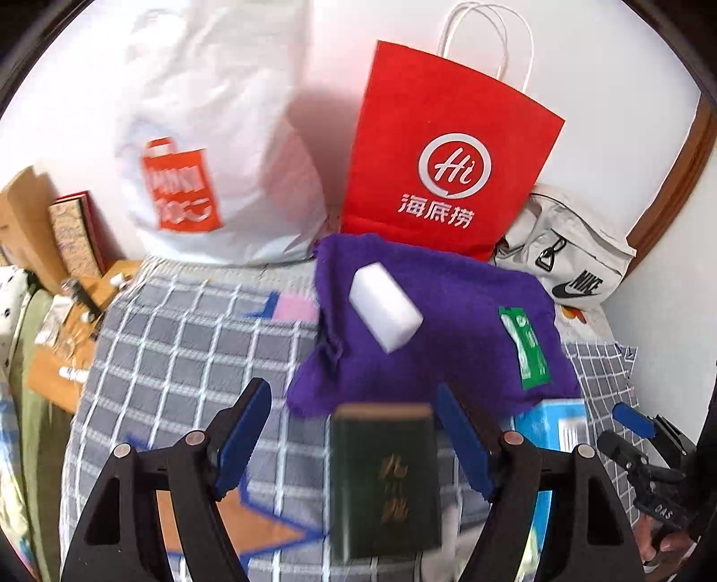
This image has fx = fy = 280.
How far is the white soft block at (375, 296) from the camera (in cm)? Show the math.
True size ≈ 8.6 cm
Edge pixels: (356, 271), (408, 339)
Size in pixels = √((408 - 356)² + (339 - 271)²) = 86 px
Distance = focal length · true size / size in pixels = 280 · 8.6 / 86 = 28.0 cm
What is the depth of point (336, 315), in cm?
28.6
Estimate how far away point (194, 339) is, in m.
0.254
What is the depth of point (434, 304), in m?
0.341
